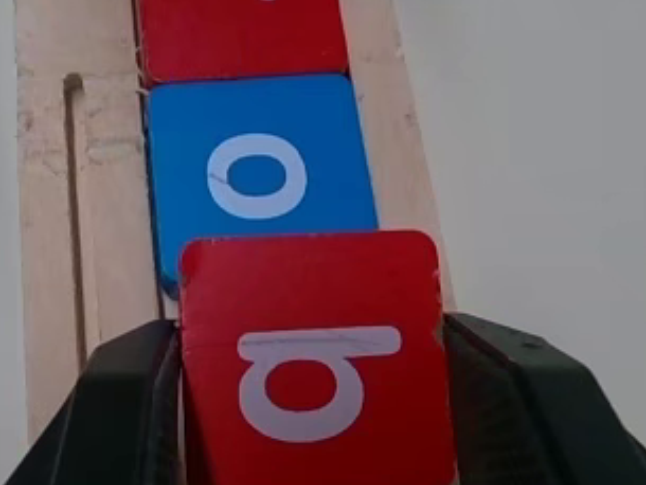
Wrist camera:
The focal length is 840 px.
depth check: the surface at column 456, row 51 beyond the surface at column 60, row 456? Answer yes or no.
yes
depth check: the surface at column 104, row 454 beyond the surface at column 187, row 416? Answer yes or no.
no
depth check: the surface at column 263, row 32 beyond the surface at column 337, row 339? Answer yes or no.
yes
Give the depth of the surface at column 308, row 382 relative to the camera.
about 0.096 meters
